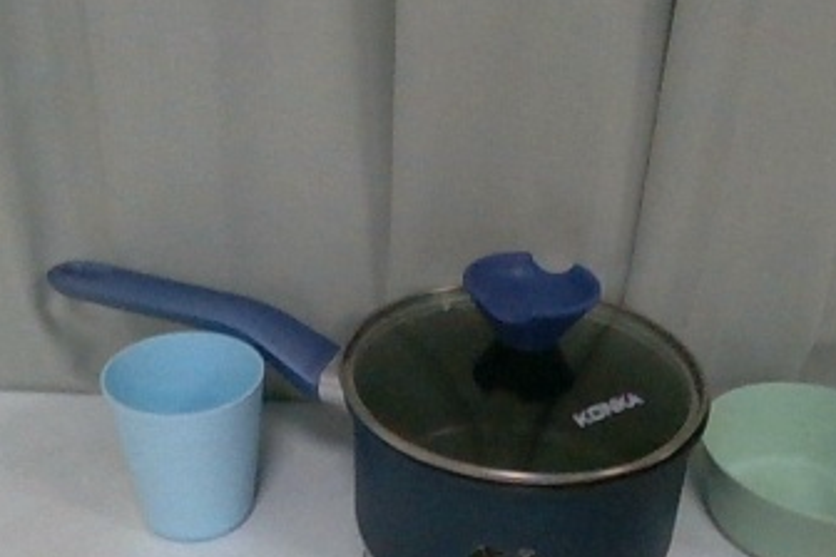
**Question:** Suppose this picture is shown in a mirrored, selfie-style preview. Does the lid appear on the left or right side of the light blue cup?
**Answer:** left

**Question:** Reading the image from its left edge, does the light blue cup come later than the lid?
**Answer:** no

